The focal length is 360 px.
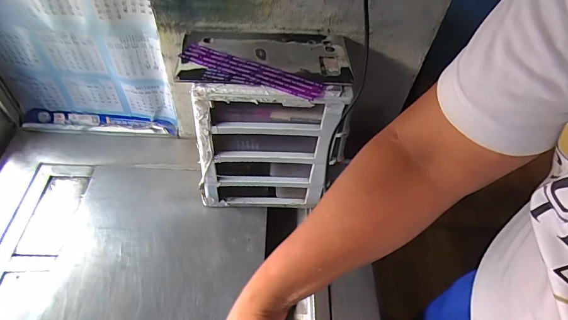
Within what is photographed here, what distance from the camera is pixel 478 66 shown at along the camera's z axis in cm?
25.5

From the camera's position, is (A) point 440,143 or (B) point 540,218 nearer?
(B) point 540,218

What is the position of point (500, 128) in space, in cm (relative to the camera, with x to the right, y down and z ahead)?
(14.8, -2.1, 24.7)

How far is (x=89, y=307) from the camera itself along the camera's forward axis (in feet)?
1.705

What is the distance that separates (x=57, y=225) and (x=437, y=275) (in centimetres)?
67.2

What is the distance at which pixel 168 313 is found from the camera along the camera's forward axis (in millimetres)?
528

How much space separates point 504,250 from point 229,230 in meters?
0.407

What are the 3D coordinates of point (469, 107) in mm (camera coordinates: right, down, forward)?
(129, -37, 253)

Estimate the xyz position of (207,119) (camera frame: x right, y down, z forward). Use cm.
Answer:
(-10.3, -5.5, 48.9)

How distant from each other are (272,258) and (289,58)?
0.932 feet

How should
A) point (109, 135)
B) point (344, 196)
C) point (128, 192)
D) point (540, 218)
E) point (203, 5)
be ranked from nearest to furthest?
point (540, 218), point (344, 196), point (203, 5), point (128, 192), point (109, 135)

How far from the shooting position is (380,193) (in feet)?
1.045

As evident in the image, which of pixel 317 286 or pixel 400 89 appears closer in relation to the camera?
pixel 317 286

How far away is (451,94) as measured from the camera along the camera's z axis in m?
0.270

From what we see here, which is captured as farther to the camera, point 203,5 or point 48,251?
point 48,251

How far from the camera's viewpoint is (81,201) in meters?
0.641

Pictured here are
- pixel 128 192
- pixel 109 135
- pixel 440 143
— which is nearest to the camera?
pixel 440 143

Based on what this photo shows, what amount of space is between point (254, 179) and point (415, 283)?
0.353 m

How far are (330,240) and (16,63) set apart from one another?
0.656 metres

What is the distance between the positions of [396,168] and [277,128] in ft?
0.747

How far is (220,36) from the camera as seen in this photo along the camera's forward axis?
555 mm

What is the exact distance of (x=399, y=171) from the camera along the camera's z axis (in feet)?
1.041

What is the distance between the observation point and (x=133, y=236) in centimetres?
59.9
